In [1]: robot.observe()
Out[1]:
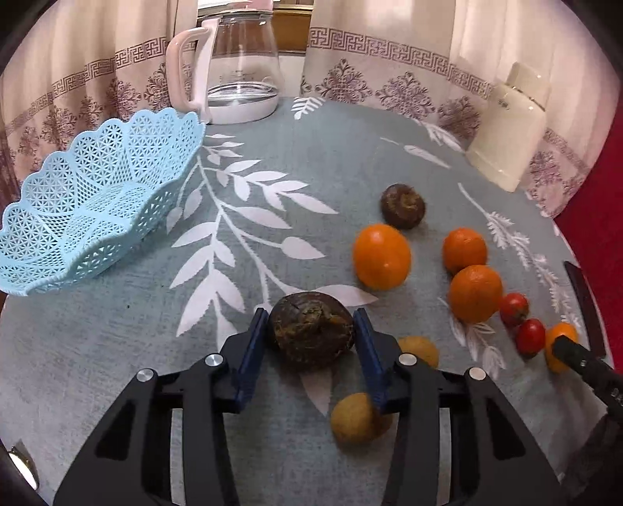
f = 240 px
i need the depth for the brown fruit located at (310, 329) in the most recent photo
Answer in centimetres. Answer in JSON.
{"value_cm": 10.3}
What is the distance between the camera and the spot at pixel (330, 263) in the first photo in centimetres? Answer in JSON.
{"value_cm": 15.9}
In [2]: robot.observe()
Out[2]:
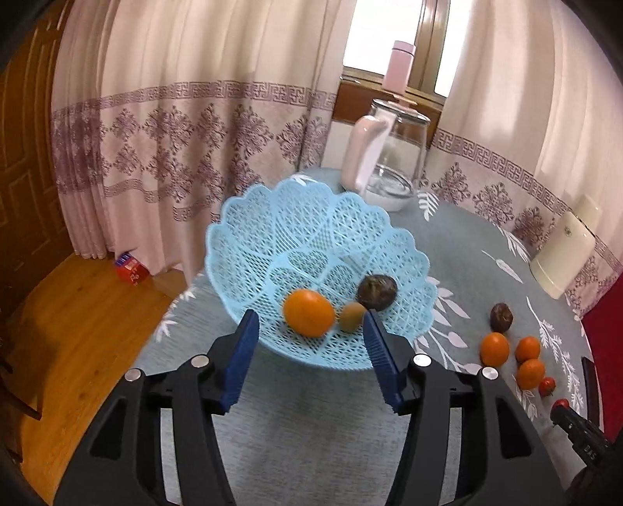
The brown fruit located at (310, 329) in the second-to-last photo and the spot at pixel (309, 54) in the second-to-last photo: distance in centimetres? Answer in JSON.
{"value_cm": 51.4}
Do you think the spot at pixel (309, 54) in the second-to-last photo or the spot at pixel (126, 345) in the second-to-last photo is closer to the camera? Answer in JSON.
{"value": "spot at pixel (126, 345) in the second-to-last photo"}
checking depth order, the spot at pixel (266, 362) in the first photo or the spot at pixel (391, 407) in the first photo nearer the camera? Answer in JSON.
{"value": "spot at pixel (391, 407) in the first photo"}
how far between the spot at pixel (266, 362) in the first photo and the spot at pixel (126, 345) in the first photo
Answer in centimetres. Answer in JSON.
{"value_cm": 8.4}
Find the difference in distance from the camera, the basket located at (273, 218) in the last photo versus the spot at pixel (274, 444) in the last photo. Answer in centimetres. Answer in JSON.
{"value_cm": 14.4}
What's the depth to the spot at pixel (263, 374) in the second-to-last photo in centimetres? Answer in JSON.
{"value_cm": 10.8}
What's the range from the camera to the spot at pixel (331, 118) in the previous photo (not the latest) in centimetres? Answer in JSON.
{"value_cm": 34.4}
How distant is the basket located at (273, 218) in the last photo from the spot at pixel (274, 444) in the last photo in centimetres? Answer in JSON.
{"value_cm": 22.3}
